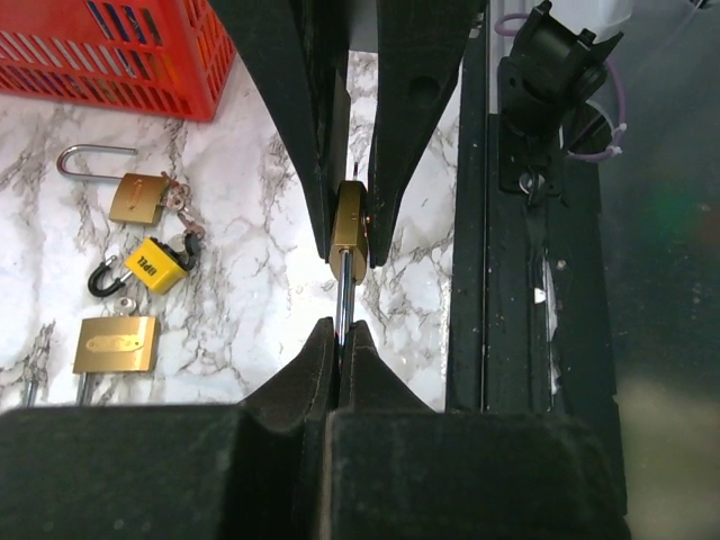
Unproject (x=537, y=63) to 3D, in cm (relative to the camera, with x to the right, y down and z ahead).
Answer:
(16.6, -20.1, 41.5)

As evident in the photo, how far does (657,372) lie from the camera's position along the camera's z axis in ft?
1.382

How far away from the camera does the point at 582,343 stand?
1.405 ft

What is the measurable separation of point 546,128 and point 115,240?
482mm

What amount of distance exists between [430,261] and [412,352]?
0.098 metres

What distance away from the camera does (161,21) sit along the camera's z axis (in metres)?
0.363

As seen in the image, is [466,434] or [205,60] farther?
[205,60]

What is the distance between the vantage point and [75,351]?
1.329ft

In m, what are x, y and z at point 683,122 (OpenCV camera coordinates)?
(0.395, -0.189, 0.537)

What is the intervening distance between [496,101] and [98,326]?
50.4cm

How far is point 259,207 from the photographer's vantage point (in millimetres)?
470

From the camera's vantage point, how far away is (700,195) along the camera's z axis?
498mm

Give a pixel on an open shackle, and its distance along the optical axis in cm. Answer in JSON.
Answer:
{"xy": [95, 177], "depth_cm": 46.5}

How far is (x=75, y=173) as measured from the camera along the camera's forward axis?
467mm

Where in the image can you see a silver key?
(356, 172)

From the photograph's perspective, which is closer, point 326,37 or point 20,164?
point 326,37

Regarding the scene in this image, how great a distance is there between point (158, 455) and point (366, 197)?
5.03 inches

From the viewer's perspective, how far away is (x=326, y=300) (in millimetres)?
435

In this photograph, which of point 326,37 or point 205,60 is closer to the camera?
point 326,37
